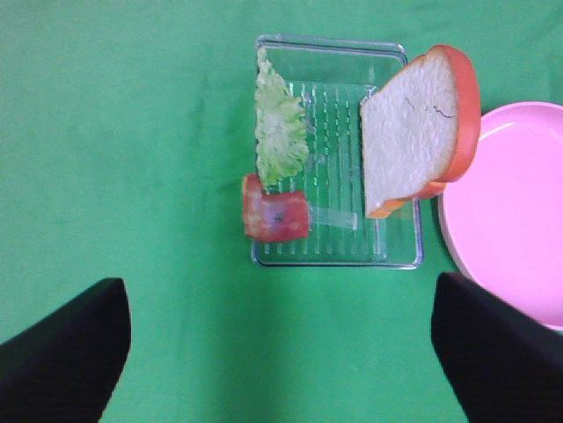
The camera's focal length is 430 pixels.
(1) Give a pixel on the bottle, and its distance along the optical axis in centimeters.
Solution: Not in the image
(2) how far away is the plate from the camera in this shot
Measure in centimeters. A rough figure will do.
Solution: 42cm
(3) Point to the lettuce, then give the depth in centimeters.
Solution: (280, 132), 39cm
